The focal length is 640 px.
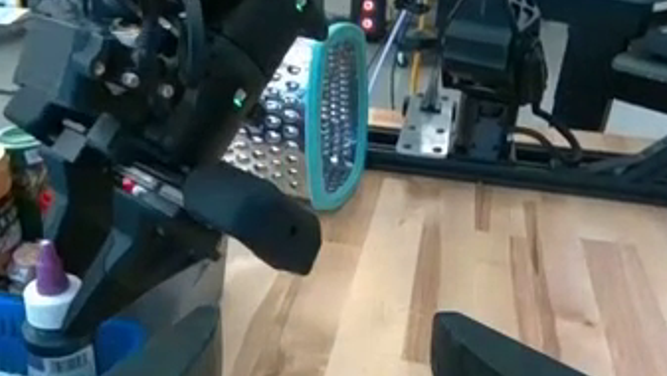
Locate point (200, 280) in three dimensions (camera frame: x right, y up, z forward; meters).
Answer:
(-0.085, -0.059, 0.401)

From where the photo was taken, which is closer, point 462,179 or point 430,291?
point 430,291

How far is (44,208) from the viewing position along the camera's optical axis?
1.344ft

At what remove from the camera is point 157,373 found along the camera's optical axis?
7.7cm

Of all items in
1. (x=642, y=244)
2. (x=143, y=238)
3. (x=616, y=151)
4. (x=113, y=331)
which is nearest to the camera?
(x=143, y=238)

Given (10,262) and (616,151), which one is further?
(616,151)

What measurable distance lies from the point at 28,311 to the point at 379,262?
289mm

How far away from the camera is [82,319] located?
0.282 metres

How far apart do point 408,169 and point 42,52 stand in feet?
1.442

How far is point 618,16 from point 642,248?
39.6cm

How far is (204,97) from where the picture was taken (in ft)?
0.964

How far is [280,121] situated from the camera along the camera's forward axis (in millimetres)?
534

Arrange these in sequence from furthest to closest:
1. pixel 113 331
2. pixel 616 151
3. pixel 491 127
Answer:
pixel 616 151 > pixel 491 127 > pixel 113 331

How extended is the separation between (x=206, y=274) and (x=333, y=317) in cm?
9.5

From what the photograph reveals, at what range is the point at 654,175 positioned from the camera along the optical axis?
0.624 metres

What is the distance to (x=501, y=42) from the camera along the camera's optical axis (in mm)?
572

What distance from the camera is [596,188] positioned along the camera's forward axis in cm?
63.1

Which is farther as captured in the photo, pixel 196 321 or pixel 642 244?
pixel 642 244

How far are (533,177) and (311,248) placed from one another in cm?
41.1

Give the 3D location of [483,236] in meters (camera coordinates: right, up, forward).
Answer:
(0.126, -0.042, 0.557)

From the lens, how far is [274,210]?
25.2cm

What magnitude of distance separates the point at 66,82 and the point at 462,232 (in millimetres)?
387

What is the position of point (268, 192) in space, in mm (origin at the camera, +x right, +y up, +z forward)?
(-26, -2, 252)
